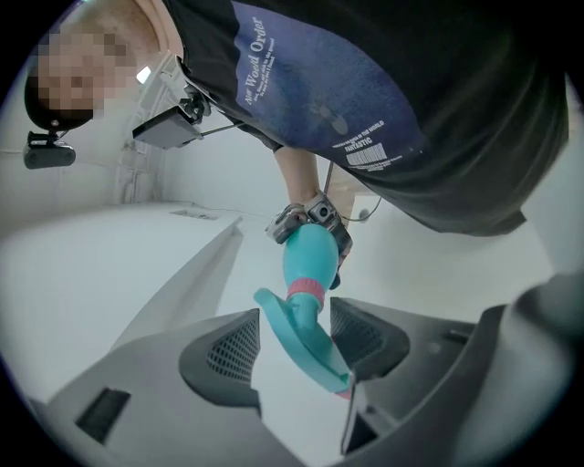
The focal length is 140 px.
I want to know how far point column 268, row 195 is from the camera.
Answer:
Around 7.3 ft.
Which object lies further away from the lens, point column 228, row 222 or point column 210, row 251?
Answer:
My answer is point column 228, row 222.
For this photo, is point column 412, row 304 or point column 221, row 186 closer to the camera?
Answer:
Point column 412, row 304, it seems.
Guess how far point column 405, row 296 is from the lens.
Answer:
1.1 ft.
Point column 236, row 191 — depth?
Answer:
6.9 ft or so.
